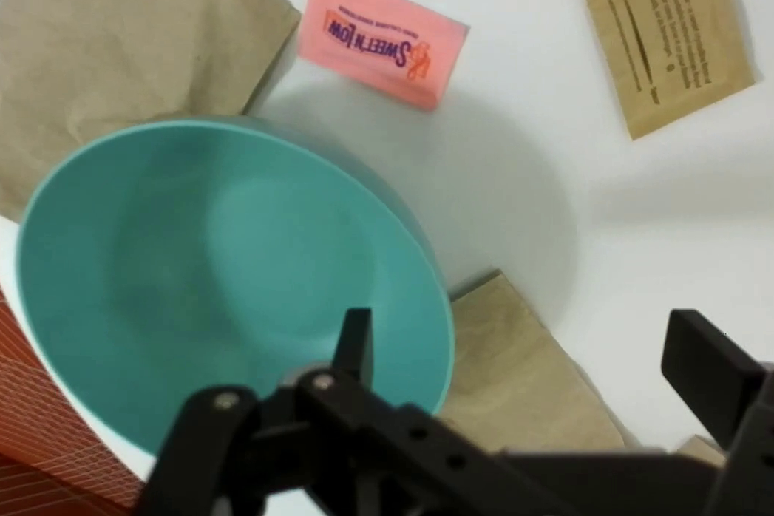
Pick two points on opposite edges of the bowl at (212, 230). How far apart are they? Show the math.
Real size ≈ 15.8 cm
Edges: (23, 309), (428, 246)
Size in pixels = √((428 − 23)² + (309 − 246)²) = 410 px
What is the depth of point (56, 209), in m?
0.192
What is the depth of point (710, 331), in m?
0.138
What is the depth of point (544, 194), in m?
0.240
